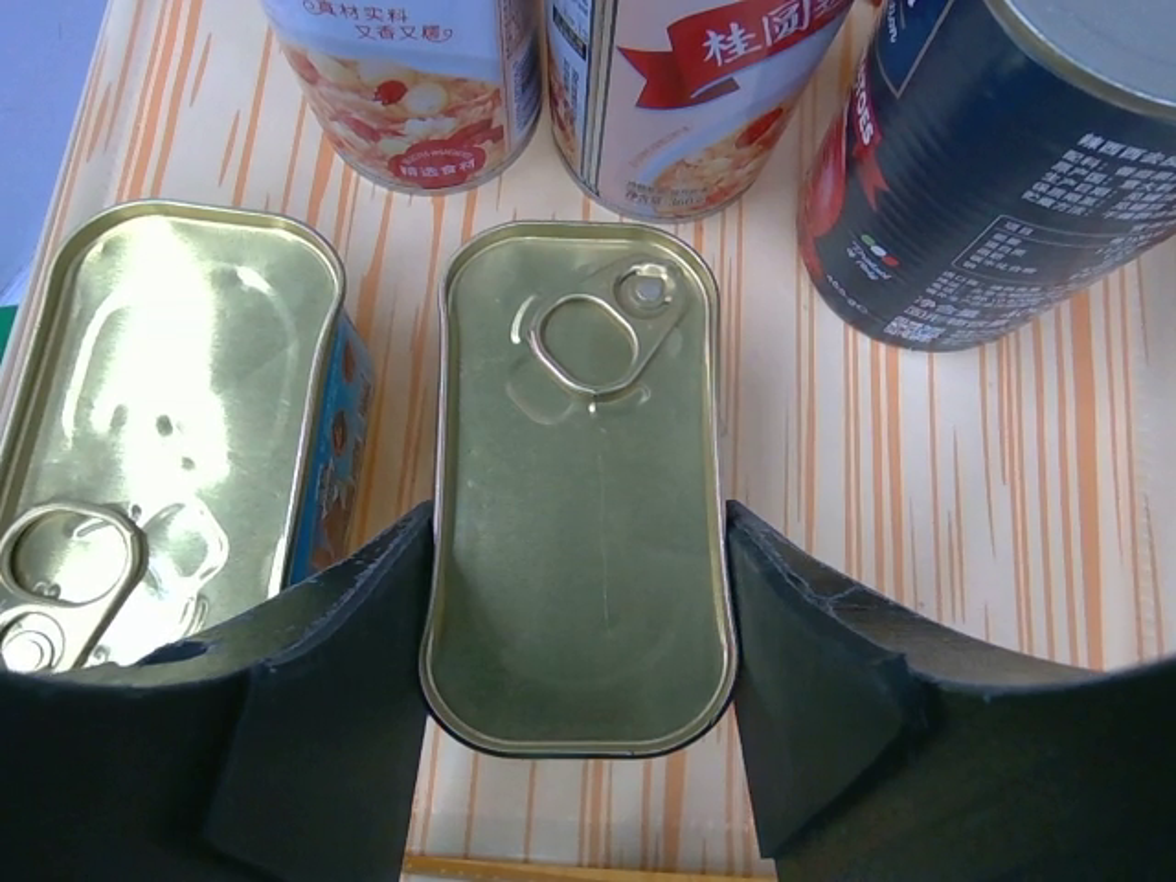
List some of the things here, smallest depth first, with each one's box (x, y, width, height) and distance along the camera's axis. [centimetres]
- dark blue can: [799, 0, 377, 351], 11.6 cm
- white and red can: [546, 0, 305, 220], 15.2 cm
- white and red can: [263, 0, 279, 193], 15.9 cm

